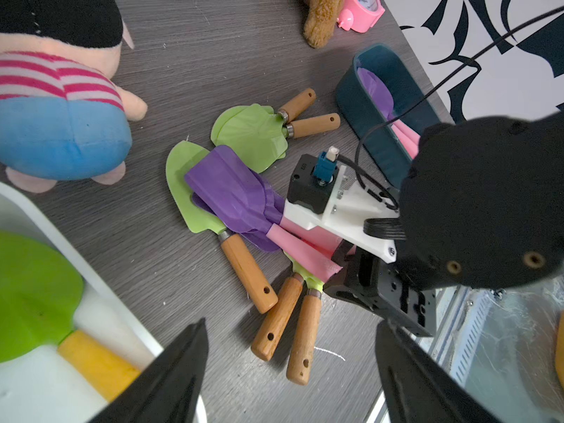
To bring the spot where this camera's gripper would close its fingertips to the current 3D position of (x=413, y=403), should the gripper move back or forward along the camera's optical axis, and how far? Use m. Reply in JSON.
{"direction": "back", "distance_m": 0.022}

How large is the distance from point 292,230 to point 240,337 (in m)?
0.116

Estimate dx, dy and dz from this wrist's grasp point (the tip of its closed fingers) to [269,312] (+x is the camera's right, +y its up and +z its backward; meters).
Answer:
(-0.014, -0.049, -0.149)

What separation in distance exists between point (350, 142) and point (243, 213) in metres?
0.243

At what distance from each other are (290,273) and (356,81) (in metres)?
0.281

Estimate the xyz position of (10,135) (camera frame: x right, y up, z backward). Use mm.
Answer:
(-171, 45, -151)

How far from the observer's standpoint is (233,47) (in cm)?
33.3

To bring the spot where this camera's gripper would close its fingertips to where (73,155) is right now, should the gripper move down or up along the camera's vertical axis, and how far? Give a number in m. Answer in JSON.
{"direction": "up", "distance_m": 0.085}

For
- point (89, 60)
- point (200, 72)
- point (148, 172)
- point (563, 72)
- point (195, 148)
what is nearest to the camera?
point (89, 60)

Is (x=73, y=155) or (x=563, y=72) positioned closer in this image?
(x=73, y=155)

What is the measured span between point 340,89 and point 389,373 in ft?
1.281

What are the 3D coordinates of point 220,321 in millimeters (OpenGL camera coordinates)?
(-61, -102, -241)

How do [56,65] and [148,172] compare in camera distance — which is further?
[148,172]

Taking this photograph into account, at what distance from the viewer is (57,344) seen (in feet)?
0.594

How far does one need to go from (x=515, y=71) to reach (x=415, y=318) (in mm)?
725

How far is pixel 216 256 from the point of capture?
25.3cm

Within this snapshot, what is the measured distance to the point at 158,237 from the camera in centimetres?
23.3

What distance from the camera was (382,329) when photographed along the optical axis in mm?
96

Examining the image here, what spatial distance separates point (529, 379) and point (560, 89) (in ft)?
1.936

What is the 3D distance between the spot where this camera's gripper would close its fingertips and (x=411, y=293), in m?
0.121

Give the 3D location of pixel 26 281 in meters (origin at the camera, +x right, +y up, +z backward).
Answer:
(-0.186, -0.047, -0.178)

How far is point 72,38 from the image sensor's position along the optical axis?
176 millimetres

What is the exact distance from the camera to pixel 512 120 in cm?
7.4

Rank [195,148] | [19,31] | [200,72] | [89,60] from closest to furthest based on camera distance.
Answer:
[19,31] < [89,60] < [195,148] < [200,72]

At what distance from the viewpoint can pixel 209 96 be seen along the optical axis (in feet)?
0.972

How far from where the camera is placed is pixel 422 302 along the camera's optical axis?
177 millimetres

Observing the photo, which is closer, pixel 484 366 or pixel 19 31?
pixel 19 31
